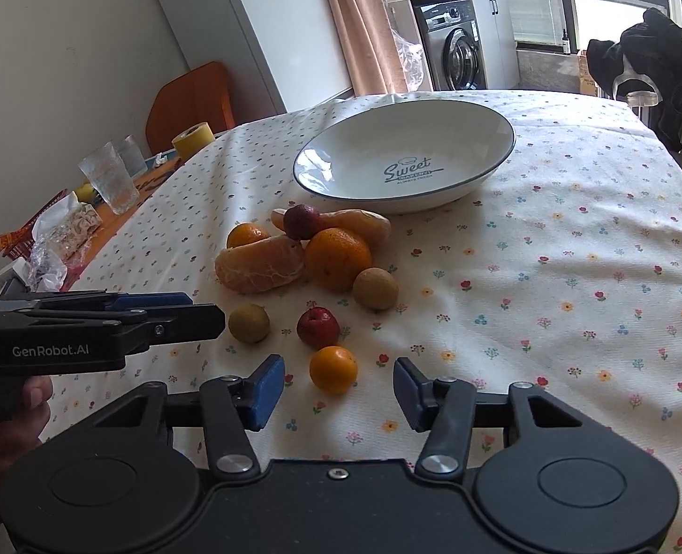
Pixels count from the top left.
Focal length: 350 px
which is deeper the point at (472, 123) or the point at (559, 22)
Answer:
point at (559, 22)
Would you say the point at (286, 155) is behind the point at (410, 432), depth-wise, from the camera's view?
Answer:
yes
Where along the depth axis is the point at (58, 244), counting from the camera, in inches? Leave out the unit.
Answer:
18.0
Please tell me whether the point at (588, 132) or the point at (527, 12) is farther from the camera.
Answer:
point at (527, 12)
